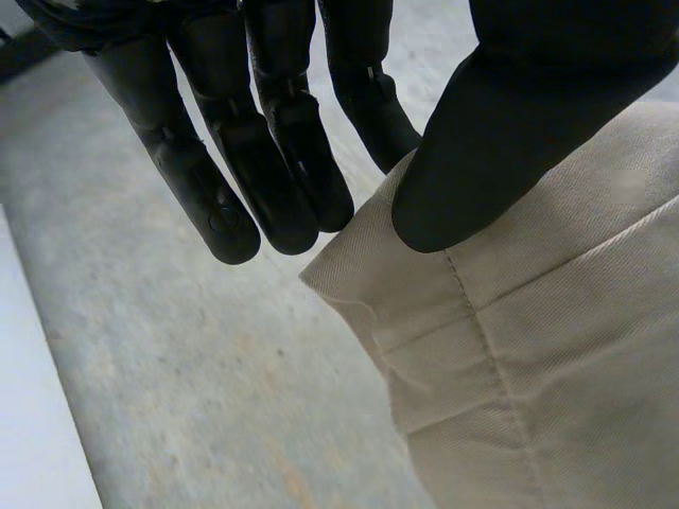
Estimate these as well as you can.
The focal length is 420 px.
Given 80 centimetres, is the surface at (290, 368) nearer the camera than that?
yes

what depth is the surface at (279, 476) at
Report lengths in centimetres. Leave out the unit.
51.6

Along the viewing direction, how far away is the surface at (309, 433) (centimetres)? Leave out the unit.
53.2

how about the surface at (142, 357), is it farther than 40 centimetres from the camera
yes

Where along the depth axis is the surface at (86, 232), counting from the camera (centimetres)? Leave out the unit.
80.3

